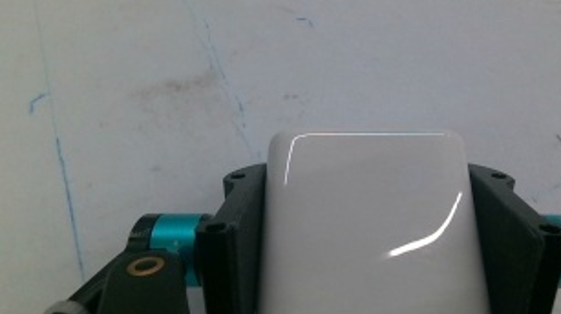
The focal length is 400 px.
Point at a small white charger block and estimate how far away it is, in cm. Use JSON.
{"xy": [373, 287], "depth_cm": 7.9}
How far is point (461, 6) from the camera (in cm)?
15.1
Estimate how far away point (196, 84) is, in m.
0.133
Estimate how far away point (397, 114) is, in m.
0.129
